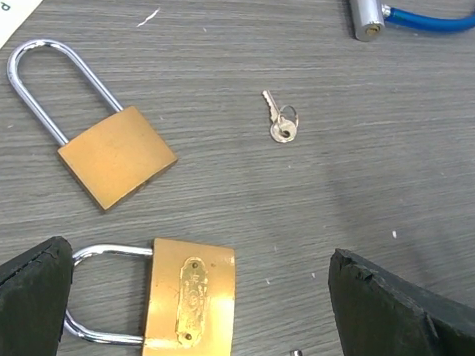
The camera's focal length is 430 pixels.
[request] In an unmirrored copy of the camera image, which side of the small silver key at (285, 127) would the brass padlock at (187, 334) appear on: left or right?
A) left B) right
[reply] A
[request] Sweeping the small silver key at (285, 127) closer to the brass padlock: fingers go on which side of the small silver key at (285, 127), right or left, in the camera view?
A) left B) right
[reply] B
[request] In standard image coordinates, where y grows downward, which of the brass padlock or the small silver key at (285, 127) has the larger y value?
A) the brass padlock B) the small silver key
[reply] A
